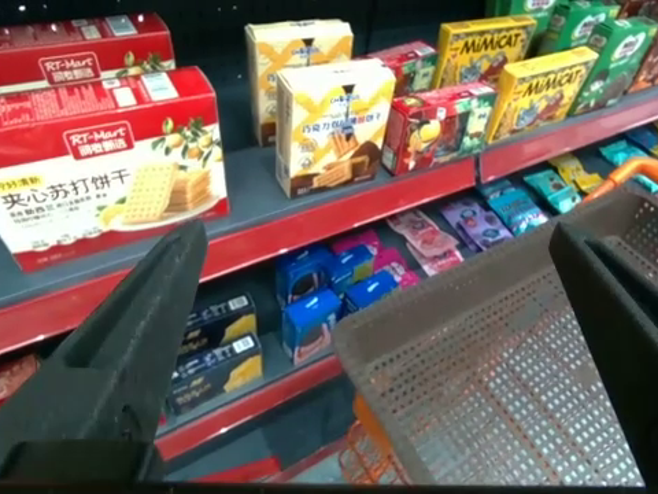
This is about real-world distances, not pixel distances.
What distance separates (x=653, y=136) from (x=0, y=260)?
173.6 centimetres

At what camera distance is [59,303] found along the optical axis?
432 mm

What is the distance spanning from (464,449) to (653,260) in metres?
0.440

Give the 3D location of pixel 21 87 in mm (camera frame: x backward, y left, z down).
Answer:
(-443, 297, -155)

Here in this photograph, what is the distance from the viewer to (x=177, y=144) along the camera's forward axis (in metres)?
0.419

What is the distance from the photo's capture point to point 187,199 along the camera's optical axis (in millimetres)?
468

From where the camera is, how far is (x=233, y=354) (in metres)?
0.795

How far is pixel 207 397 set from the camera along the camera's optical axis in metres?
0.833

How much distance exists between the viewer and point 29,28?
0.455 meters

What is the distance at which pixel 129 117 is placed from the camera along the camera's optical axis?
1.245 feet

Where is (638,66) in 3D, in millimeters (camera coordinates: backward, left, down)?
(-730, -527, -308)

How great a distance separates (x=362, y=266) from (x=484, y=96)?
479 millimetres

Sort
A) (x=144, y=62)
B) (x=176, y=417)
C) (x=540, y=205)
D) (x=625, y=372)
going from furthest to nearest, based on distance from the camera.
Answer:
(x=540, y=205) → (x=176, y=417) → (x=144, y=62) → (x=625, y=372)

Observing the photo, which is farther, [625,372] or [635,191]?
[635,191]

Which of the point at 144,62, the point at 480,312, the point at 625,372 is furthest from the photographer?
the point at 480,312

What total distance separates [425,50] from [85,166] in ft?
1.555

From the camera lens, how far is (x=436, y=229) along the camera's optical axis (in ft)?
3.587

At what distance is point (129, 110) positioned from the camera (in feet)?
1.234

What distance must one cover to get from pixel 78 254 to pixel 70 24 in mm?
241

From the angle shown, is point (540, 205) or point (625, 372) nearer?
point (625, 372)

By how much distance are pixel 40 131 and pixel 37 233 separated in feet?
0.343

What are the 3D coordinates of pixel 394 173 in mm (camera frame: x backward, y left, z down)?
(-572, -84, -94)

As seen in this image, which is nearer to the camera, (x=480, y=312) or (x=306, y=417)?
(x=480, y=312)
